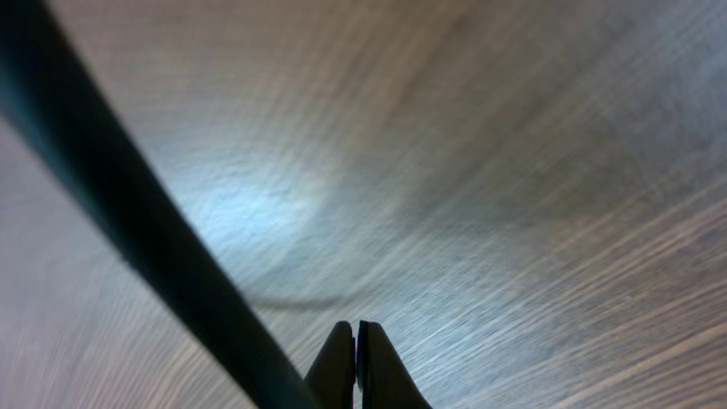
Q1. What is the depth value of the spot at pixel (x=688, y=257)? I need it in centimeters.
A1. 10.2 cm

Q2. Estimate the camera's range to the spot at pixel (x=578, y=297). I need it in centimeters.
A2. 11.4 cm

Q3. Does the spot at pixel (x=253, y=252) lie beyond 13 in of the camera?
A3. no

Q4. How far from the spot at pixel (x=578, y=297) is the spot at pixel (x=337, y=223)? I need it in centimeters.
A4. 7.9 cm

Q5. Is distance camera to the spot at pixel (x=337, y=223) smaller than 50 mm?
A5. no

